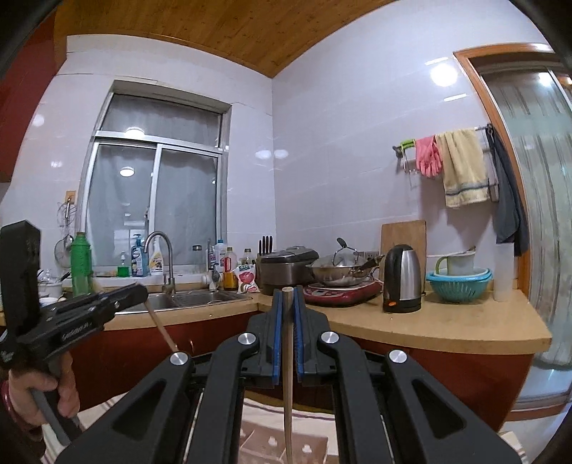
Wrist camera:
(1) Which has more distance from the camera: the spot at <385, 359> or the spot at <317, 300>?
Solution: the spot at <317, 300>
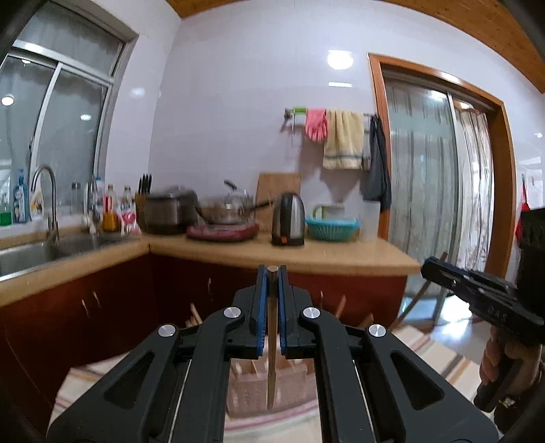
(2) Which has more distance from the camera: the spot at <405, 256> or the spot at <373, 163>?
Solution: the spot at <373, 163>
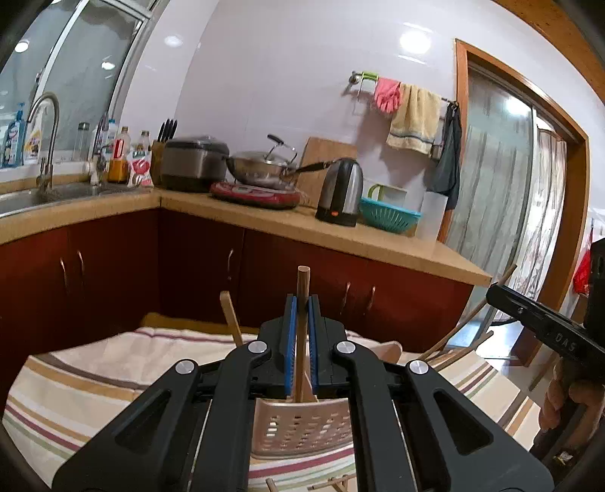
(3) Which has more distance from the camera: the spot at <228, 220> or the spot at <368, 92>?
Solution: the spot at <368, 92>
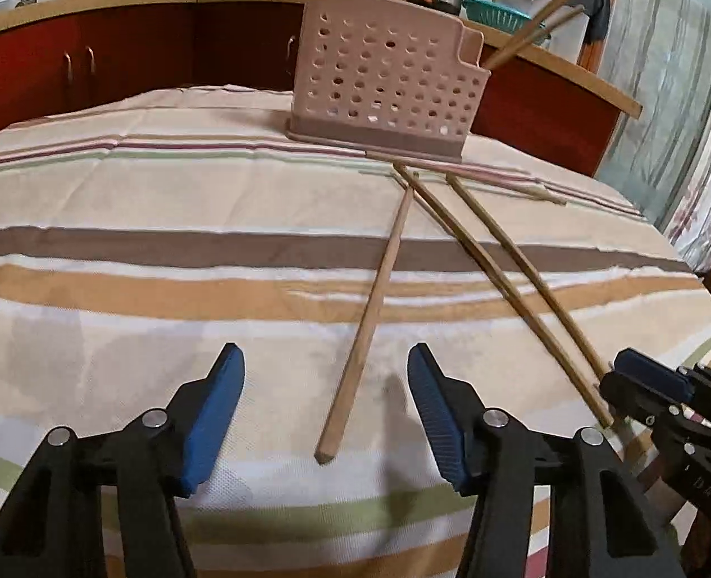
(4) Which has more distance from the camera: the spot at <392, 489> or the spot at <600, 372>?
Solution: the spot at <600, 372>
